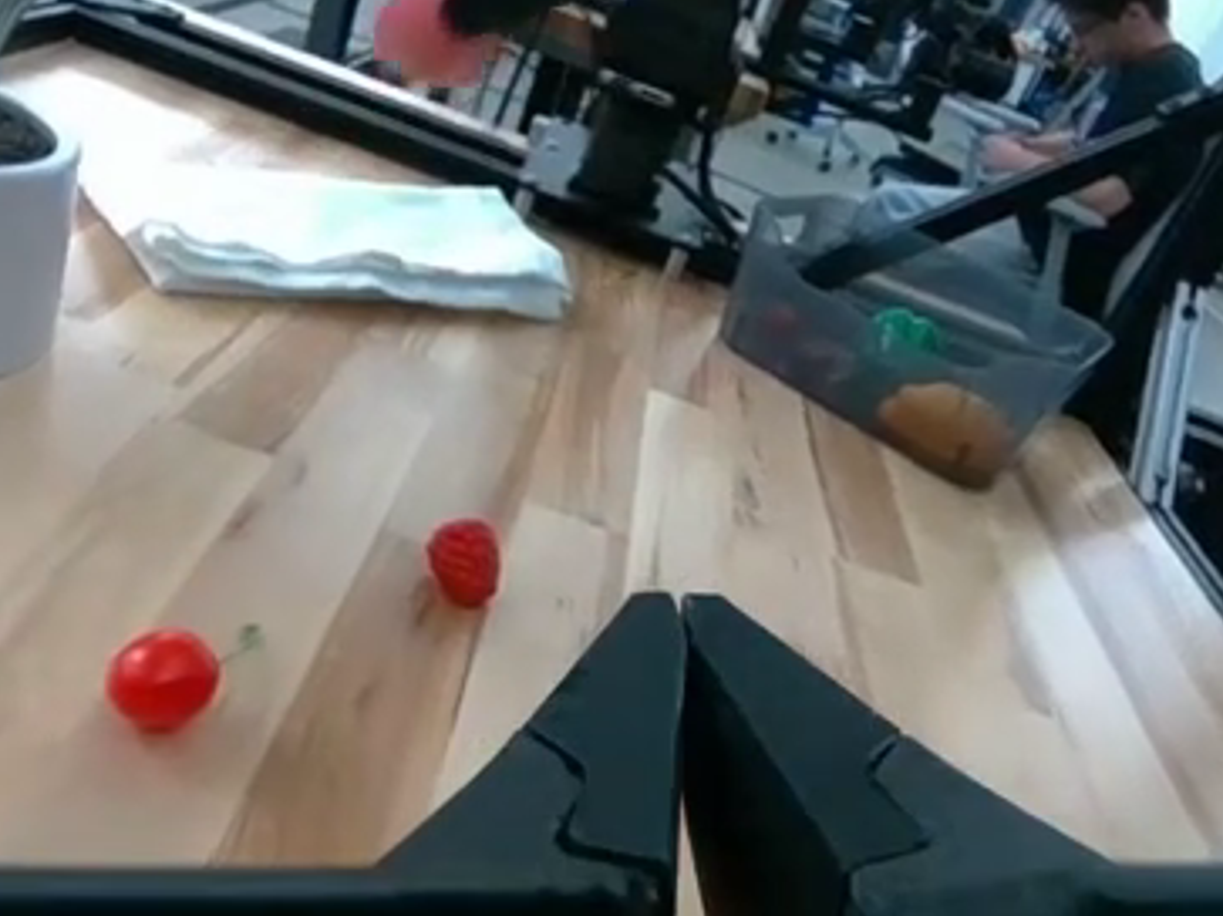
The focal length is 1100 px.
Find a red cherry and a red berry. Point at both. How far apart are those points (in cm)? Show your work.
Red cherry: pixel (166, 671), depth ≈ 26.3 cm
Red berry: pixel (466, 547), depth ≈ 35.2 cm
Gap across the image ≈ 6.6 cm
Depth gap = 35.2 - 26.3 = 8.9 cm
Distance = √(gap across the image² + depth gap²) = √(6.6² + 8.9²) = 11.1 cm
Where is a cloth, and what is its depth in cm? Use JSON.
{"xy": [227, 230], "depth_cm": 49.6}
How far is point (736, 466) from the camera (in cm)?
51.4
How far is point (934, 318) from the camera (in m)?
0.694
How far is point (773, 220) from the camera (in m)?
0.630
